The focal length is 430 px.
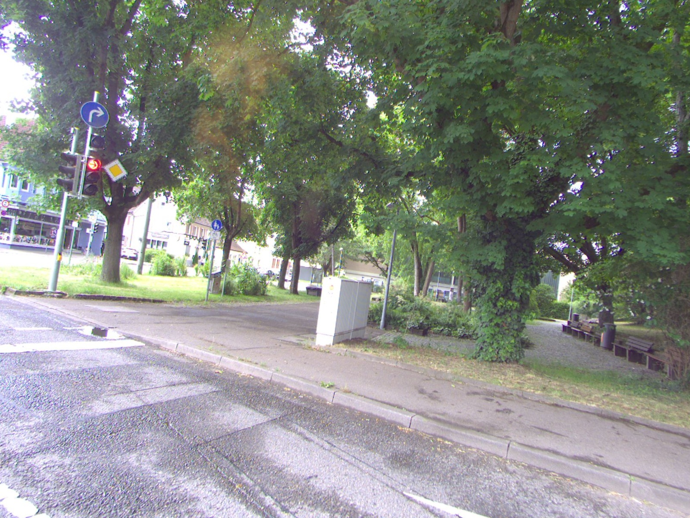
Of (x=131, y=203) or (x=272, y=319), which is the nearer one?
(x=272, y=319)

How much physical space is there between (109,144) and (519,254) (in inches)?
503

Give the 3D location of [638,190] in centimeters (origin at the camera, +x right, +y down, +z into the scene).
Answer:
(435, -98, 618)

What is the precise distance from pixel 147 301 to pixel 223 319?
3.27 meters

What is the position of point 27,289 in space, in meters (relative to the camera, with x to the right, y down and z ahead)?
(-7.49, 0.71, 10.32)

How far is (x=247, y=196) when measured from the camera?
117 ft

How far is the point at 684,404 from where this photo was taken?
273 inches

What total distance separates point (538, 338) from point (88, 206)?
18.9m

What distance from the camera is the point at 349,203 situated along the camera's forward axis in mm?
29153

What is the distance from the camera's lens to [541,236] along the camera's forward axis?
27.2 ft

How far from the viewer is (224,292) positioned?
1941 cm

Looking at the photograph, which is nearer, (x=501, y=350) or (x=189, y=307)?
(x=501, y=350)

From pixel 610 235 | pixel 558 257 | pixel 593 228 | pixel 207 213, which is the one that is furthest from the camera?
pixel 207 213

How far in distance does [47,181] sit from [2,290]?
15.0 feet

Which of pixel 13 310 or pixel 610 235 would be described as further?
pixel 13 310

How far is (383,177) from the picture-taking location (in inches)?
376

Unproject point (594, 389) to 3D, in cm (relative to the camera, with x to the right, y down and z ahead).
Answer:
(442, 222, 731)

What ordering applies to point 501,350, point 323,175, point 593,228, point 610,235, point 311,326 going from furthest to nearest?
point 323,175
point 311,326
point 501,350
point 593,228
point 610,235

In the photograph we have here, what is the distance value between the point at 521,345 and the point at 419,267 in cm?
3402

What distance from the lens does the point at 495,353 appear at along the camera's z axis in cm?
832

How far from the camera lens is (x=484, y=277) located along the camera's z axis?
8637 millimetres

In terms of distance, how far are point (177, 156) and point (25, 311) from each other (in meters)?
7.34

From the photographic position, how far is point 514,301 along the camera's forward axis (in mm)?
8349
